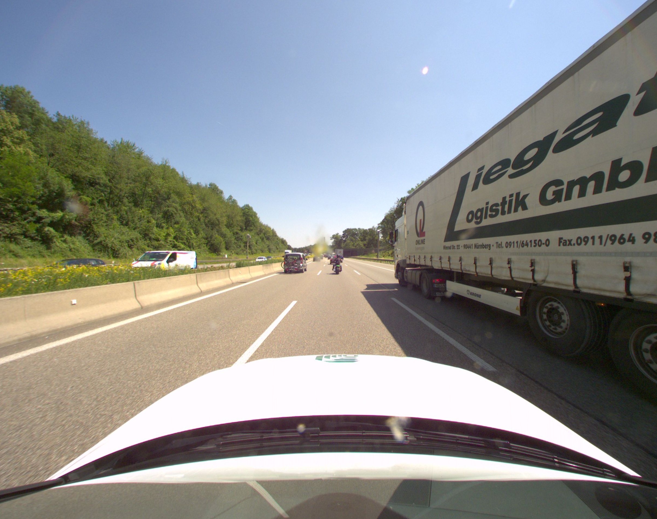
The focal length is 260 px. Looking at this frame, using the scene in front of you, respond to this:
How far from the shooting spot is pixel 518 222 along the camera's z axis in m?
4.41

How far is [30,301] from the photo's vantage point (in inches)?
208

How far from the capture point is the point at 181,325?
19.9 ft

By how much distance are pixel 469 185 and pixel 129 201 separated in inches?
2728

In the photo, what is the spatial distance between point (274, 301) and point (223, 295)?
111 inches

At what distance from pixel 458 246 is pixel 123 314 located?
898cm

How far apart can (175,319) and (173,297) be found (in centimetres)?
345

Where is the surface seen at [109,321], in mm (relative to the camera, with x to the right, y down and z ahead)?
(-5360, 1498, 6610)

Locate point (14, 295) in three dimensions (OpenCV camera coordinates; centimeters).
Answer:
(-601, 69, 520)

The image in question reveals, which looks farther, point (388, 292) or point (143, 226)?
point (143, 226)

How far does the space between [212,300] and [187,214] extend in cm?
7226

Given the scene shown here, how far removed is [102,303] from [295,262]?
15.5 meters

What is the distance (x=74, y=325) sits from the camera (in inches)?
233

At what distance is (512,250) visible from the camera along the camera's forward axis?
4.52 meters

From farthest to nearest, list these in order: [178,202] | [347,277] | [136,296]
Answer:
[178,202] > [347,277] > [136,296]

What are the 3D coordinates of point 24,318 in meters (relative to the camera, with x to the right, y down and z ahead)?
(-5.77, 1.10, 5.17)

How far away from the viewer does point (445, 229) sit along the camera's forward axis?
7.34 m

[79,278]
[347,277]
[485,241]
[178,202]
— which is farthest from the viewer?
[178,202]

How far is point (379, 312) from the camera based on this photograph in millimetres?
7030

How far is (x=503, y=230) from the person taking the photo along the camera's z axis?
15.7ft

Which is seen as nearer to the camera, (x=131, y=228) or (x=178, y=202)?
(x=131, y=228)

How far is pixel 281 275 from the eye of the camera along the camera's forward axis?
20.9 metres

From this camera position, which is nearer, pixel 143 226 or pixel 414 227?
pixel 414 227
